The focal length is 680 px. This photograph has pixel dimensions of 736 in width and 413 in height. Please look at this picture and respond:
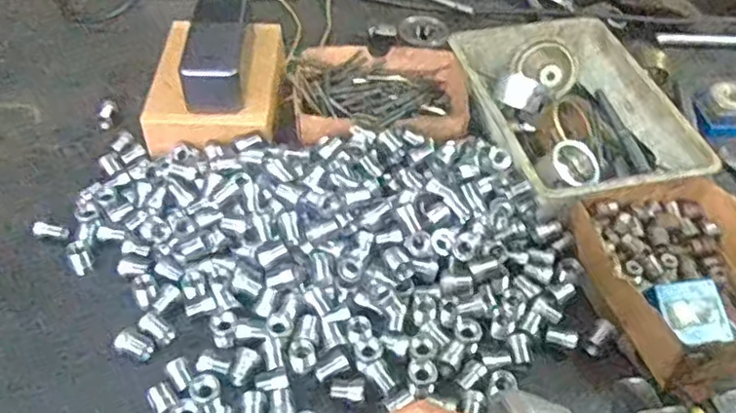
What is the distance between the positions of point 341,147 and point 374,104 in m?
0.100

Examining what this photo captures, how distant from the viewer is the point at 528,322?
0.537 m

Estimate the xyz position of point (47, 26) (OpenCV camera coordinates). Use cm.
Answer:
(-38.9, -21.8, 82.3)

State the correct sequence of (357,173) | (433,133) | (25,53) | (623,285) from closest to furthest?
(623,285)
(357,173)
(433,133)
(25,53)

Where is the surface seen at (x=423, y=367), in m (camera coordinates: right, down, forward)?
(0.040, 0.117, 0.500)

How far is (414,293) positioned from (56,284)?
0.960ft

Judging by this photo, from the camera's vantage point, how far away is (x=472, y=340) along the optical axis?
20.59 inches

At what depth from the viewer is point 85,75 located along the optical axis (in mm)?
763

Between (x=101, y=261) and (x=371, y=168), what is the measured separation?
9.59 inches

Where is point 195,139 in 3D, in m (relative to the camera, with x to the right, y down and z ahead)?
(-0.167, -0.065, 0.658)

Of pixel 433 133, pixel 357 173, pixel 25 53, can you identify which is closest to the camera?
pixel 357 173

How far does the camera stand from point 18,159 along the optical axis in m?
0.666

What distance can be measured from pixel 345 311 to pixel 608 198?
245 millimetres

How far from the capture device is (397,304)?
0.536m

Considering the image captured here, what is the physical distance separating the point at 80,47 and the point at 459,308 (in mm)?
553

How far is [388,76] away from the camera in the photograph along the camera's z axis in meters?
0.731

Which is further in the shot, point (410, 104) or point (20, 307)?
point (410, 104)

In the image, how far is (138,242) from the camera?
0.581 meters

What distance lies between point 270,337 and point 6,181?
1.049ft

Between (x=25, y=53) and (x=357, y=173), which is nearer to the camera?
(x=357, y=173)

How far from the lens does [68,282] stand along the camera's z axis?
560mm

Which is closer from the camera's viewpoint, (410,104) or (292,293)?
(292,293)

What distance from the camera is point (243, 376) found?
1.622ft
